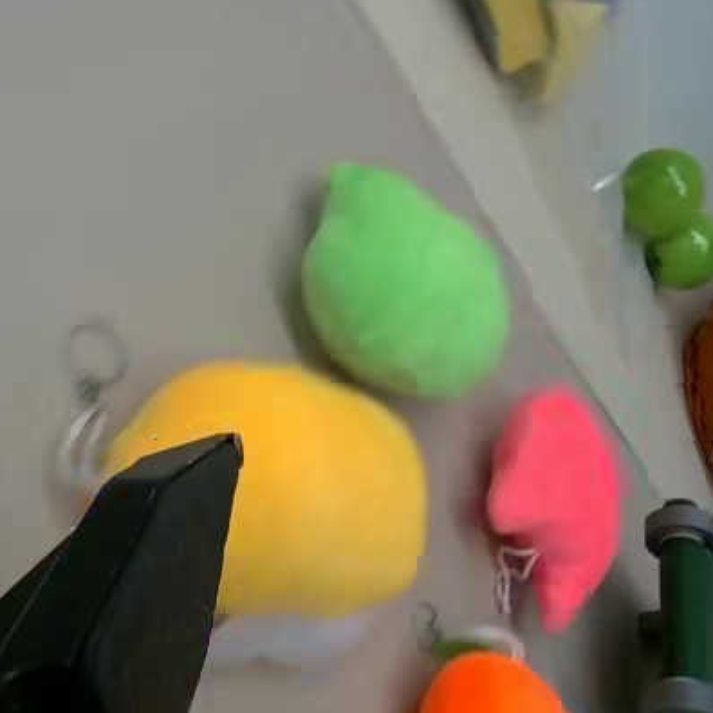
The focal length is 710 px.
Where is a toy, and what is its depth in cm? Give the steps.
Position in the image: (407, 302)
Edge pixels: (378, 385), (436, 202)
Apparent span = √((436 − 378)² + (385 − 202)²) = 192 px
True span ≈ 6.8 cm
Distance from the camera = focal length × true span / apparent span = 710 × 6.8 / 192 = 25.1 cm
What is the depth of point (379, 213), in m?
0.239
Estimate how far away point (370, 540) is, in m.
0.187
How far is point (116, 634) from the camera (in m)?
0.063
